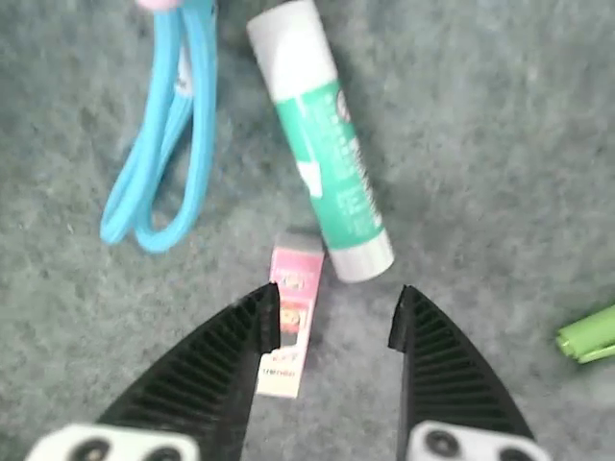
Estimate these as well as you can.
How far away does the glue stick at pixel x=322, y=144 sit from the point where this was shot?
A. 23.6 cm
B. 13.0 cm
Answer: B. 13.0 cm
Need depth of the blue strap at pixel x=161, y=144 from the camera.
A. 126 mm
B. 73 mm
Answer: A. 126 mm
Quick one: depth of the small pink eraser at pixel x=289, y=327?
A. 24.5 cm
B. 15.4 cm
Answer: B. 15.4 cm
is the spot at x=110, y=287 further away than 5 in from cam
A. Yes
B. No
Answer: A. Yes
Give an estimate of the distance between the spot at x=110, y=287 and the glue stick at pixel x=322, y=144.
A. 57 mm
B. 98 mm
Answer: B. 98 mm
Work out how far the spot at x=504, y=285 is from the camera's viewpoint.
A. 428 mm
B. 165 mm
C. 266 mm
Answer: B. 165 mm
